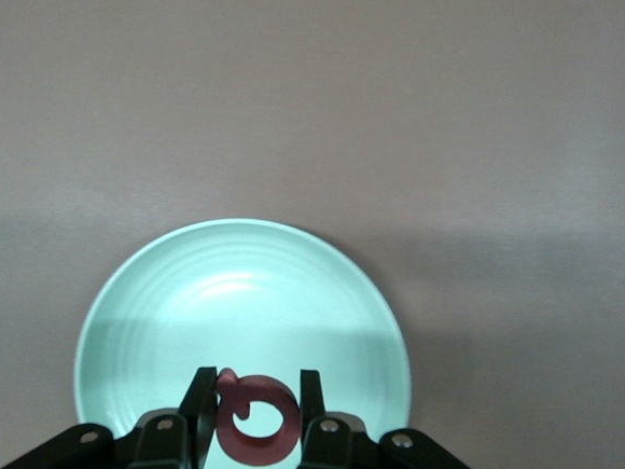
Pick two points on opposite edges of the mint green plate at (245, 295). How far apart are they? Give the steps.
True span ≈ 18.7 cm
Opposite edges: (83, 327), (399, 329)
Span in the image = √((399 − 83)² + (329 − 327)²) = 316 px
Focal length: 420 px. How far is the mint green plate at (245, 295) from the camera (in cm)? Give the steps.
Distance from the camera = focal length × true span ÷ span in the image = 420 × 18.7 ÷ 316 = 24.9 cm
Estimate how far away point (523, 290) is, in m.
0.263
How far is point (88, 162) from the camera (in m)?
0.275
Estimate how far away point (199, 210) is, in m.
0.272
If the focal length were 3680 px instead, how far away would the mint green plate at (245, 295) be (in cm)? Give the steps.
Distance from the camera = focal length × true span ÷ span in the image = 3680 × 18.7 ÷ 316 = 217.8 cm
